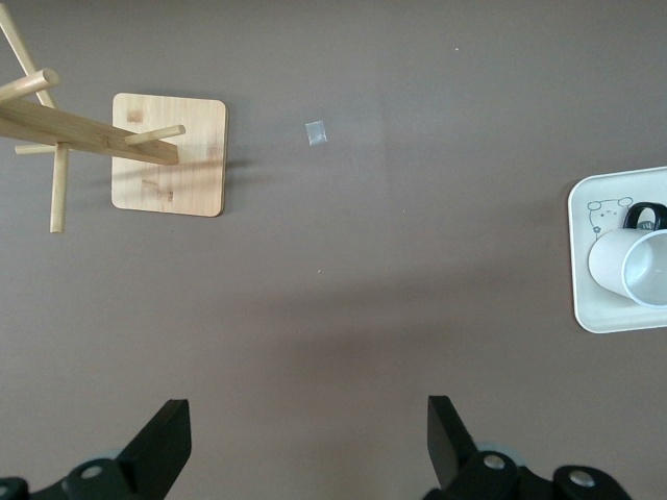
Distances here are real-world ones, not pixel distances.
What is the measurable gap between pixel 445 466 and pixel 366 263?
453mm

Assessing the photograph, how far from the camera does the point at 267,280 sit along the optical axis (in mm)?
585

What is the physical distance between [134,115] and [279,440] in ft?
1.702

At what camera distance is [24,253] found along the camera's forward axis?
60.1cm

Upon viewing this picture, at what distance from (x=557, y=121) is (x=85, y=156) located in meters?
0.660

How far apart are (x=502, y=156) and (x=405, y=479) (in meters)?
0.495

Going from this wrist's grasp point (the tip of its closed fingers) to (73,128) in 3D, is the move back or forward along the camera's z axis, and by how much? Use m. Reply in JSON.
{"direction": "forward", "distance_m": 0.192}

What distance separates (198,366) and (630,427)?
64.0 centimetres

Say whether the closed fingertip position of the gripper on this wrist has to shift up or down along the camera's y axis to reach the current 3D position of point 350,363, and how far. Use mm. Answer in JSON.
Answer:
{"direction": "down", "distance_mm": 97}

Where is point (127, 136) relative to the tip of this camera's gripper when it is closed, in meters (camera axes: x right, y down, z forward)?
(-0.215, -0.189, 0.267)

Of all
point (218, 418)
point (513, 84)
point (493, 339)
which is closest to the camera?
point (513, 84)

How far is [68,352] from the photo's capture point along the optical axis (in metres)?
0.615

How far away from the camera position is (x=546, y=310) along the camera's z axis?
22.37 inches

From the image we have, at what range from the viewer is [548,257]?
1.836ft

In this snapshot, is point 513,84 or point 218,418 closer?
point 513,84

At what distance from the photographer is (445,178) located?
1.818 feet

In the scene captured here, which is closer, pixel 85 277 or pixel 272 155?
pixel 272 155

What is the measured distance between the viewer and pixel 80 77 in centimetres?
56.4

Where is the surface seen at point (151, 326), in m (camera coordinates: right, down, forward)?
(-0.278, 0.108, 0.603)

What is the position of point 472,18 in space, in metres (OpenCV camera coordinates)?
(0.179, -0.312, 0.528)

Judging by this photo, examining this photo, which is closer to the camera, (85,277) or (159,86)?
(159,86)

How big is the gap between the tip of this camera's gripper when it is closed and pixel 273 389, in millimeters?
469

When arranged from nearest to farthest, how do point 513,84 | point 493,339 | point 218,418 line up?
point 513,84, point 493,339, point 218,418

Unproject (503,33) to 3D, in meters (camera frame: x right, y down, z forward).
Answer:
(0.220, -0.291, 0.528)

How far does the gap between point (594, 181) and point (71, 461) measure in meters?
0.886

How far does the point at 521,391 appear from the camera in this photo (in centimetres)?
58.4

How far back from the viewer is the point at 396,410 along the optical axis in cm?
59.8
